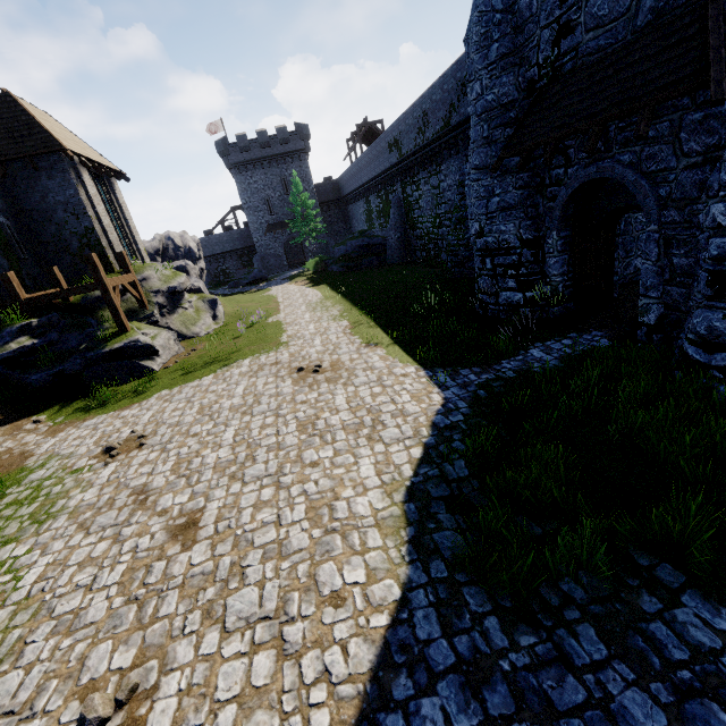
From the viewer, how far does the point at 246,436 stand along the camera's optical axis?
27.6ft

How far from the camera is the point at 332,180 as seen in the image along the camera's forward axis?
2037 inches

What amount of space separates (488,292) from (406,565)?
1078cm

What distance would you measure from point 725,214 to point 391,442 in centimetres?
696

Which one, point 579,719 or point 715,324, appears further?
point 715,324

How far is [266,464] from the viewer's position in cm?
718

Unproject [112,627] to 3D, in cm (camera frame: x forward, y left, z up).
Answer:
(457, 315, -333)

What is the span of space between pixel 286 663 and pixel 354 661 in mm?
734

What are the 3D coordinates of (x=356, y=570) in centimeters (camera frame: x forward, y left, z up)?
(463, 8, -264)

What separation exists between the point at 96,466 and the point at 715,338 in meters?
13.3

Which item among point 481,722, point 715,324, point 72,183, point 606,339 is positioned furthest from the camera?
point 72,183

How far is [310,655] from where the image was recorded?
382 centimetres

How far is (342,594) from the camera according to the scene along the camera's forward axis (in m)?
4.35

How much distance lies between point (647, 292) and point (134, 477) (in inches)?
482

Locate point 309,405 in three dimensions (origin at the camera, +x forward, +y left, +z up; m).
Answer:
(9.16, 1.36, -1.07)

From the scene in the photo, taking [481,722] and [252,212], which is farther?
[252,212]

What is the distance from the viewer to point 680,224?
24.7 ft

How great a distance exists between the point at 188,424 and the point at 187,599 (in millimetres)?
5669

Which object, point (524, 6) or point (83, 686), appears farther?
point (524, 6)

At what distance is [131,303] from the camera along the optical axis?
1767cm

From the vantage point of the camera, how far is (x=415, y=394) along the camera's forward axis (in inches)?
349

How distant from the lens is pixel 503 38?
10.5 metres

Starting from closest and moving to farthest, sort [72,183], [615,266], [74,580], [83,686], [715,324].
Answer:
1. [83,686]
2. [74,580]
3. [715,324]
4. [615,266]
5. [72,183]
